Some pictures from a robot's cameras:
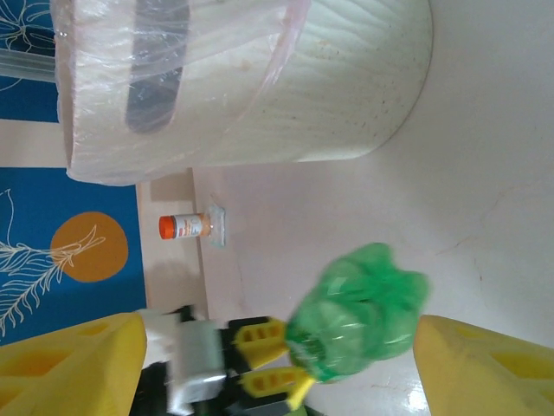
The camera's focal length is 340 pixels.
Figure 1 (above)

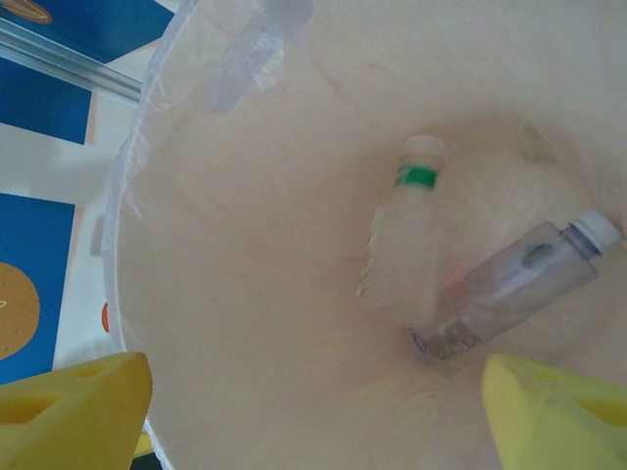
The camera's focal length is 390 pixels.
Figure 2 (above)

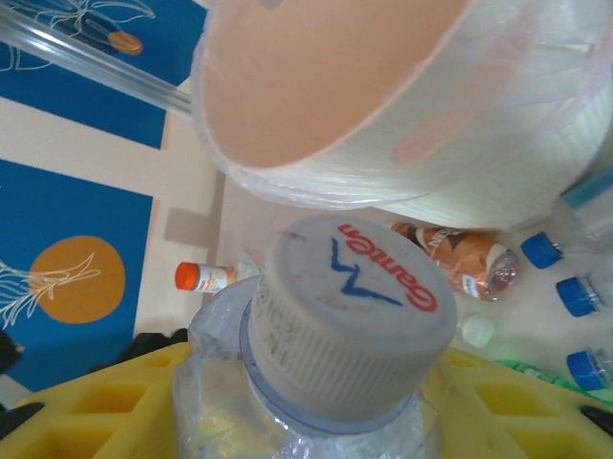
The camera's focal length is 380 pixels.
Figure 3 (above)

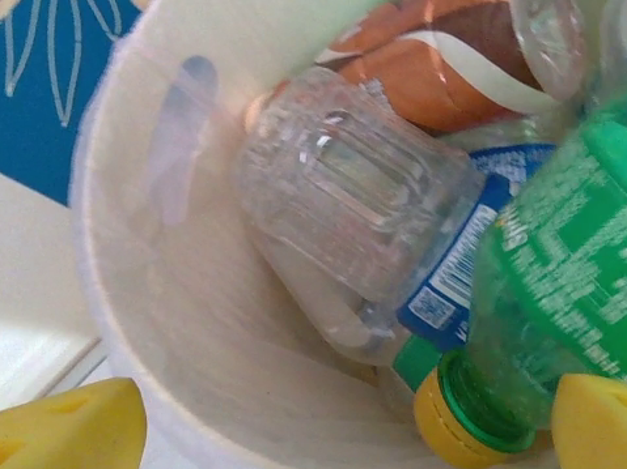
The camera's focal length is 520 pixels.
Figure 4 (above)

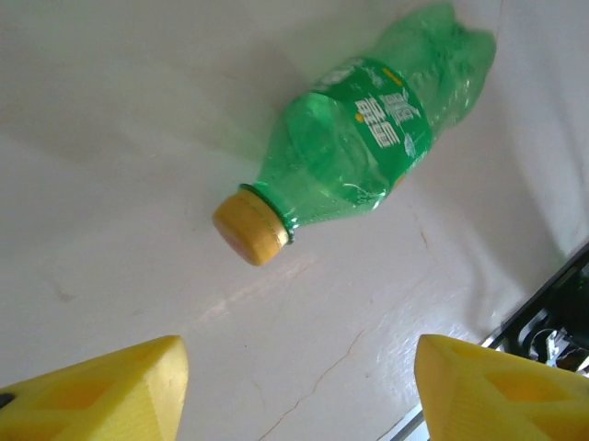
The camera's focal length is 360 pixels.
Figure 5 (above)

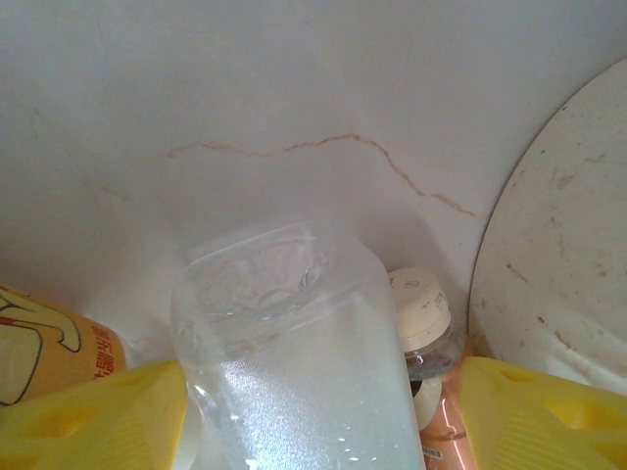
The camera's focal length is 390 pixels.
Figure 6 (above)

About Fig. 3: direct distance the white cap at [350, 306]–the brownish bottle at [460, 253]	33.9 centimetres
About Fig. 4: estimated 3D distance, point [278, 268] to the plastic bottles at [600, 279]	16.2 centimetres
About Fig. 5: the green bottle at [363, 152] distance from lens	14.5 centimetres
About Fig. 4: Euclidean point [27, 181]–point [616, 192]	45.3 centimetres
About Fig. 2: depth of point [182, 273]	25.9 centimetres
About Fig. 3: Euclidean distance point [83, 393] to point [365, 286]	5.6 centimetres
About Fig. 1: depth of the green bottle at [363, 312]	17.7 centimetres
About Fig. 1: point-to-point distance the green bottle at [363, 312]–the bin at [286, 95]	15.4 centimetres
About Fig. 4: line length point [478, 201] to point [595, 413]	9.5 centimetres
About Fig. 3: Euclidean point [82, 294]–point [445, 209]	66.6 centimetres
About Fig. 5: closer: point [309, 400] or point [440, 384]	point [440, 384]
